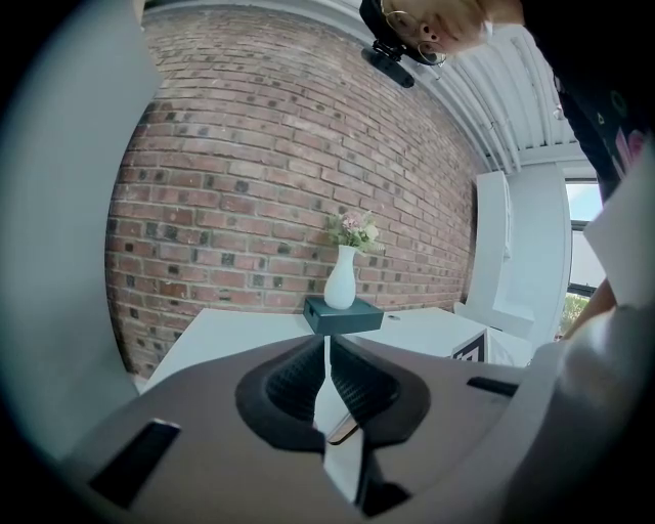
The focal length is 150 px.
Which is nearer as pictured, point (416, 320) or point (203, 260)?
point (203, 260)

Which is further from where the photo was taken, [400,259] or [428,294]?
[428,294]

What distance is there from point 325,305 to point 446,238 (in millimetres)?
1010

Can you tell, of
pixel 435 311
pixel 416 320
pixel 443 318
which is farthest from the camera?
pixel 435 311

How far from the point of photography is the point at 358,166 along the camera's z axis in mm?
601

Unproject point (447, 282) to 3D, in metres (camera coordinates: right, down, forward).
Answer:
(0.928, 0.180, 1.016)

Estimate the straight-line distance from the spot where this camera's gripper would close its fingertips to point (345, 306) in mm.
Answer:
395

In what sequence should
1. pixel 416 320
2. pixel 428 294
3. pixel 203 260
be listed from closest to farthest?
pixel 203 260, pixel 416 320, pixel 428 294

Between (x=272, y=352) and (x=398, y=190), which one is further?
(x=398, y=190)

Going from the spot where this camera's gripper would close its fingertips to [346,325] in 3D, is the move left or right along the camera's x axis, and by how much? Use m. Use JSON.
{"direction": "right", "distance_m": 0.050}

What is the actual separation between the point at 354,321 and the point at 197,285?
53.0cm

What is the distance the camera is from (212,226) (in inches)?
16.52

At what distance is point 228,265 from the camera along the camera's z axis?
0.454 m

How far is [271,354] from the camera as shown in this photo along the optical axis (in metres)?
0.069

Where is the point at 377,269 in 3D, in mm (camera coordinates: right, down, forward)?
(229, 46, 697)

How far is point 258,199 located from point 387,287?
0.680 meters

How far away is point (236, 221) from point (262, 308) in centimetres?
30.9

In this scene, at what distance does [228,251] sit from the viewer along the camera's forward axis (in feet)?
1.475

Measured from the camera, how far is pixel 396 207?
71.0cm

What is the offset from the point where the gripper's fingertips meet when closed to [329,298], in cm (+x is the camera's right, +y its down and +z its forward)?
(-0.4, 7.1, 37.9)

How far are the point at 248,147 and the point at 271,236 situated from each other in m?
0.325

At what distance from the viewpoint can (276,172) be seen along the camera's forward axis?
1.564ft

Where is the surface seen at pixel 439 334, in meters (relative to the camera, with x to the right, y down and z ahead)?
(0.456, 0.304, 0.516)

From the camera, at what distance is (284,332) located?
16.58 inches

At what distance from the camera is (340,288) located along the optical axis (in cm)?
48.4

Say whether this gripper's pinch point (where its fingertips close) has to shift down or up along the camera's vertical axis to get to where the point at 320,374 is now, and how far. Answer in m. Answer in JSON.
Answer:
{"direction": "down", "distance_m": 0.024}

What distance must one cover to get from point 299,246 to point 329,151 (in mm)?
394
